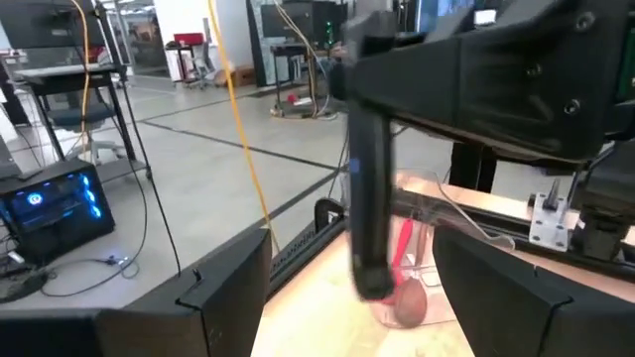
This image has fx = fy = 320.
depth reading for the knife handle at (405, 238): 1.8 ft
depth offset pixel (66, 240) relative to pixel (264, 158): -4.4 ft
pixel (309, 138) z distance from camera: 12.6 ft
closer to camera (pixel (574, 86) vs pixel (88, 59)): pixel (574, 86)
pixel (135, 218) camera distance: 7.6 ft
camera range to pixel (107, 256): 6.3 ft
